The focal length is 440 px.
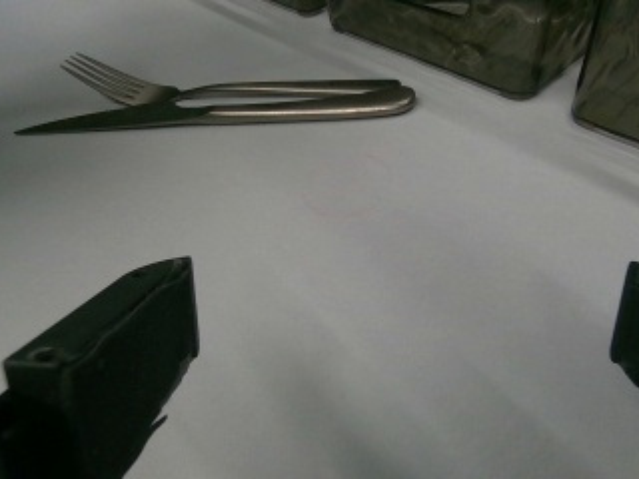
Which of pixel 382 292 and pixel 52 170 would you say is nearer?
pixel 382 292

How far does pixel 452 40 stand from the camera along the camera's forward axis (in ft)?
0.694

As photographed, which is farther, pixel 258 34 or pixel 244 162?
pixel 258 34

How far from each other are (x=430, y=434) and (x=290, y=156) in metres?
0.137

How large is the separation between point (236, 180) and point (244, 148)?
0.90 inches

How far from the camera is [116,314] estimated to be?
2.56 inches

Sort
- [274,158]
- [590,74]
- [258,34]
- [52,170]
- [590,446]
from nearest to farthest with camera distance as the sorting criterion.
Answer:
[590,446] → [590,74] → [274,158] → [52,170] → [258,34]

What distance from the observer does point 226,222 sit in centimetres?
18.9

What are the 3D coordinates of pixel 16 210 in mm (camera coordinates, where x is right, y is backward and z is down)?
(-147, -225, -14)

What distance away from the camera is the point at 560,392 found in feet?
0.382

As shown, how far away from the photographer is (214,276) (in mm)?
172

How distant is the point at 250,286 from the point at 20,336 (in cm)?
8.9

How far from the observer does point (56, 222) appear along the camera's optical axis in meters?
0.213

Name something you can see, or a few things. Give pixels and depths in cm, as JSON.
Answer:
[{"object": "fork", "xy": [126, 88], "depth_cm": 27.7}, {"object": "knife", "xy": [136, 116], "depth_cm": 25.4}]

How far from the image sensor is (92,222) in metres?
0.207

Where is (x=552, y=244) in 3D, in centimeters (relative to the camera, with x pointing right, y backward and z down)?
(8.2, -14.7, 0.2)

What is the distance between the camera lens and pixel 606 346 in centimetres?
12.1
